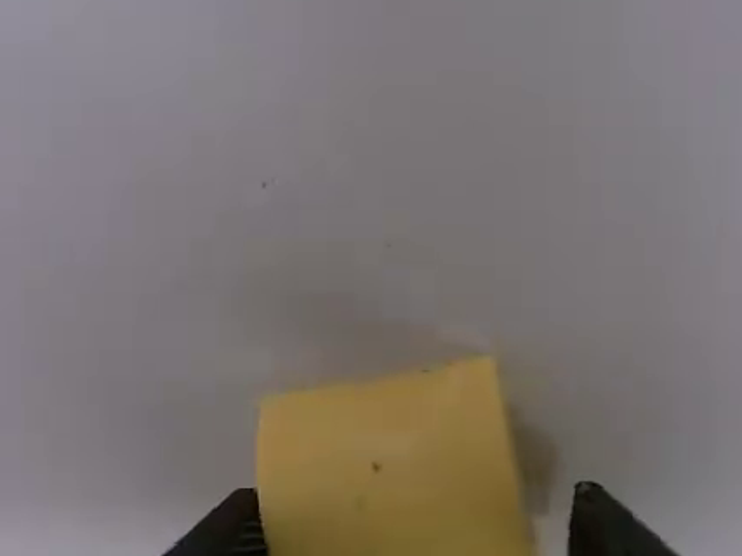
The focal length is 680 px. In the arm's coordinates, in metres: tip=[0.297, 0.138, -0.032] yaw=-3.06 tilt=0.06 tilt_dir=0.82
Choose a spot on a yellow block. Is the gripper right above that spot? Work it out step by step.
Yellow block: at (397, 525)
Where the gripper would land: (417, 523)
Gap right in the image: about -0.002 m
Gap up in the image: about 0.012 m
Image right, in the arm's axes = (cos(yaw), sin(yaw)) = (cos(-3.06), sin(-3.06)) = (-0.997, -0.082)
Image up, in the arm's axes = (-sin(yaw), cos(yaw)) = (0.082, -0.997)
Move = gap right * image right + gap up * image up = -0.002 * (-0.997, -0.082) + 0.012 * (0.082, -0.997) = (0.003, -0.012) m
Target = tip + move = (0.297, 0.138) + (0.003, -0.012) = (0.300, 0.126) m
Distance to move = sqrt(0.003^2 + (-0.012)^2) = 0.012 m
Lined up (within 0.02 m)? 0.012 < 0.02, so yes
